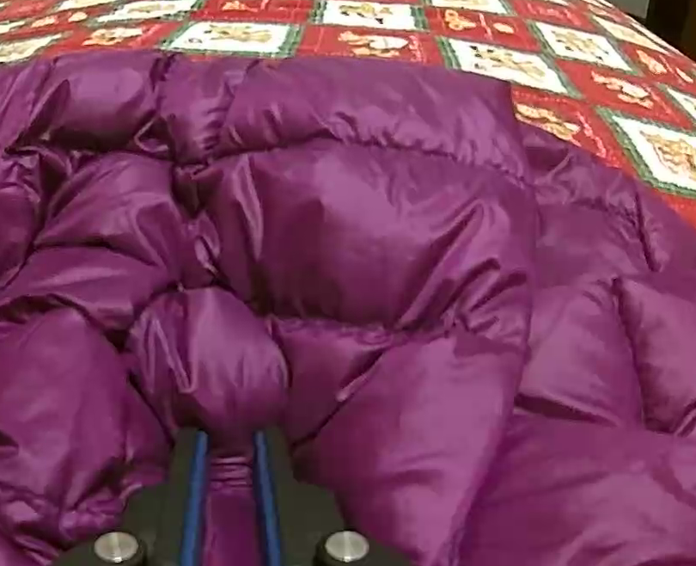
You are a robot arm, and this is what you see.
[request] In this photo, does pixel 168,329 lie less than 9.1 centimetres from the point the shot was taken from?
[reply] no
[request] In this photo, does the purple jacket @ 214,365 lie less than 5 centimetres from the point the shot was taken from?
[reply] no
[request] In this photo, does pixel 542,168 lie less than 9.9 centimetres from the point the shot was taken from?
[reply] no
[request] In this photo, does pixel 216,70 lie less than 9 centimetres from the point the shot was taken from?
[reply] no
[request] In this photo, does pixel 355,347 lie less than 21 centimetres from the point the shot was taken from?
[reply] yes
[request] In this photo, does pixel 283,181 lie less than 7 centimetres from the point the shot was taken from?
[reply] no
